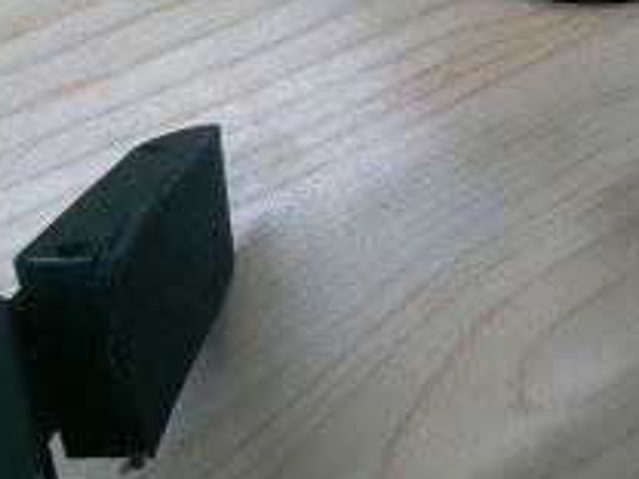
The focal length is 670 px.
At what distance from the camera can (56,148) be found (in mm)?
117

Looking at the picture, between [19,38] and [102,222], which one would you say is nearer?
[102,222]

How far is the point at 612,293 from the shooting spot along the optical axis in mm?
96

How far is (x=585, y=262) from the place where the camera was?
0.323ft

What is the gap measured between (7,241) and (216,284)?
39 mm

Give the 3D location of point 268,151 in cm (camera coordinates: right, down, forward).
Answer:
(-0.8, -1.5, 11.2)

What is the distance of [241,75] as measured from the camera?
0.387 ft

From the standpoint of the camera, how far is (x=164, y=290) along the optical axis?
7.7 centimetres

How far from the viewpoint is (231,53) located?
120 mm

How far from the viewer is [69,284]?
0.066 m

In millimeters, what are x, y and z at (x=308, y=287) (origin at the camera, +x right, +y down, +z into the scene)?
(-1, 7, 103)

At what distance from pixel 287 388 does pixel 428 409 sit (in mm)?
20

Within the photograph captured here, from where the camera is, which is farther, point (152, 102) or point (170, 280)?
point (152, 102)

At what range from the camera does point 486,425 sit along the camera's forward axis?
92 millimetres

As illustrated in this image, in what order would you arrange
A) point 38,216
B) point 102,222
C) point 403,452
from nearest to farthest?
point 102,222
point 403,452
point 38,216

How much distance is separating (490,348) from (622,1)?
0.225 ft

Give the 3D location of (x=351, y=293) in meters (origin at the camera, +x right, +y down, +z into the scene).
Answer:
(0.005, 0.008, 0.102)

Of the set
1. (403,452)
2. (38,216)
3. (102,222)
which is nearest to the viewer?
(102,222)

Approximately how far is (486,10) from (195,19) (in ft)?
0.175

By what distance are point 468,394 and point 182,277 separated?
0.043 metres

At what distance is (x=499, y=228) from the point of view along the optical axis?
0.102 meters
